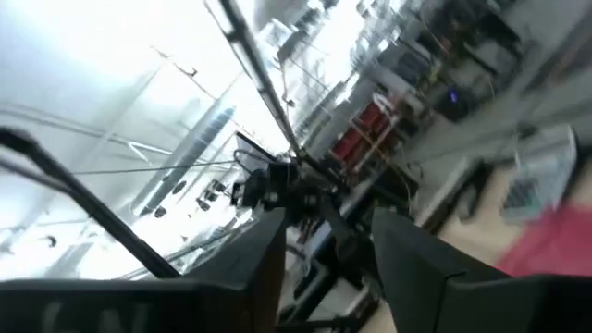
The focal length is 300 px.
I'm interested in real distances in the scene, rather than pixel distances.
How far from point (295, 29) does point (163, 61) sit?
1553 mm

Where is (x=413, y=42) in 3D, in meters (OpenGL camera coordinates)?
(1.278, 1.403, -3.321)

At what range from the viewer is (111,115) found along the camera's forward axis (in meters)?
2.39

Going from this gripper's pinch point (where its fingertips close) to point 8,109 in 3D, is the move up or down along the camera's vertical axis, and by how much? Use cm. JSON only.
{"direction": "up", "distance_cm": 37.5}

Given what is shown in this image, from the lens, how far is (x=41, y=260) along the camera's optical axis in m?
2.57

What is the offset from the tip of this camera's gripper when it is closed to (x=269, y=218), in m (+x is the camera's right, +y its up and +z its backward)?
(-0.020, 0.003, 0.015)

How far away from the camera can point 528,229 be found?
488 millimetres

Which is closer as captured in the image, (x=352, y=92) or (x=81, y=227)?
(x=81, y=227)

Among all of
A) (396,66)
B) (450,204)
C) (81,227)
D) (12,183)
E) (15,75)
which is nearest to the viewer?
(450,204)

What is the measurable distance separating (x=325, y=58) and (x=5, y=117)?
2.81 meters

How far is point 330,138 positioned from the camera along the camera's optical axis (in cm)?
344.1

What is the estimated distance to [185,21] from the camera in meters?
2.35

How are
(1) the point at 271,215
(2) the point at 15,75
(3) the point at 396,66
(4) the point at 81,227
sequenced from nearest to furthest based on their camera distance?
(1) the point at 271,215 → (2) the point at 15,75 → (4) the point at 81,227 → (3) the point at 396,66

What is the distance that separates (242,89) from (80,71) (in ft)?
4.48

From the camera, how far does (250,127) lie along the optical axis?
300.0 centimetres

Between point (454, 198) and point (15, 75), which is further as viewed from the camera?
point (15, 75)

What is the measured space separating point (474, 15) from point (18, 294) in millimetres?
3976

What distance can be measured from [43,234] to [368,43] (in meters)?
3.70

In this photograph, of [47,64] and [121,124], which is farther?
[121,124]

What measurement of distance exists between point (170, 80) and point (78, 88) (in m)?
0.70

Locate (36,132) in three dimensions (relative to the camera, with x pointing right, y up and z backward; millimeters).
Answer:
(-1780, 239, -2008)

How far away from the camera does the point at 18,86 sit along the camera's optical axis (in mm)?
1773

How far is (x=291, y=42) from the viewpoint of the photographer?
3374 mm

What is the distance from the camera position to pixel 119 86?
2281 mm

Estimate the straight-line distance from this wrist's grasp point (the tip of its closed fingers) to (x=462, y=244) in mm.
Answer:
612

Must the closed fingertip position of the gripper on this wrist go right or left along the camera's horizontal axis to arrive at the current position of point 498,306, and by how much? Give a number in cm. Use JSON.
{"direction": "right", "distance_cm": 2.0}

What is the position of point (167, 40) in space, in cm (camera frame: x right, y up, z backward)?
(-103.1, 100.3, -233.7)
